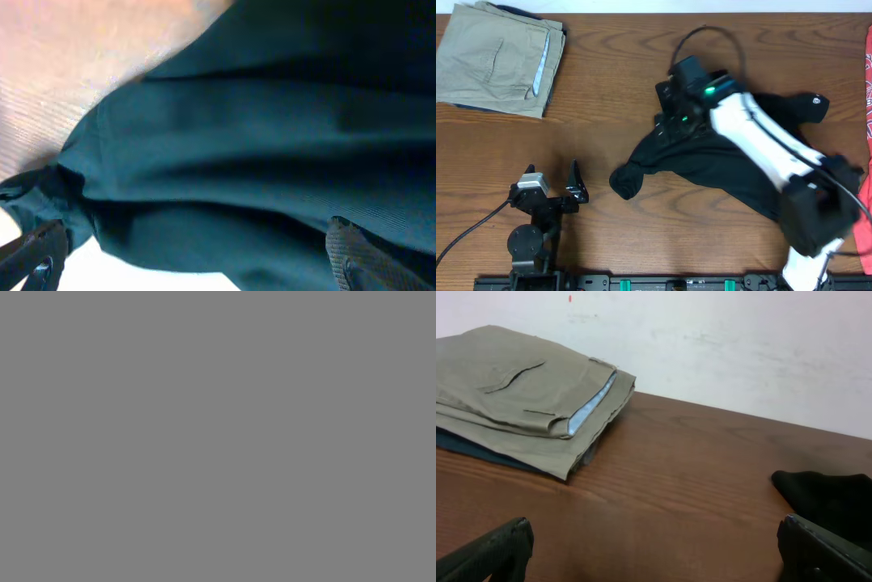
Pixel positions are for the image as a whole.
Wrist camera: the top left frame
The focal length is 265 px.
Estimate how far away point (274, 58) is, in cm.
14.5
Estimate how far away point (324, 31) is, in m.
0.136
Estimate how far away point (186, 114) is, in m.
0.155
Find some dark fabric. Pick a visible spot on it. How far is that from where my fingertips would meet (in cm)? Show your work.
Where the fingertips would meet: pixel (193, 240), depth ≈ 9.5 cm
Dark fabric: pixel (262, 137), depth ≈ 14.8 cm
Forward = object depth − fingertip depth = 14.8 − 9.5 = 5.3 cm
Right of the fingertips ≈ 3.9 cm
Down from the fingertips ≈ -3.8 cm
Straight-line distance = √(forward² + right² + down²) = √(5.3² + 3.9² + (-3.8)²) = 7.6 cm
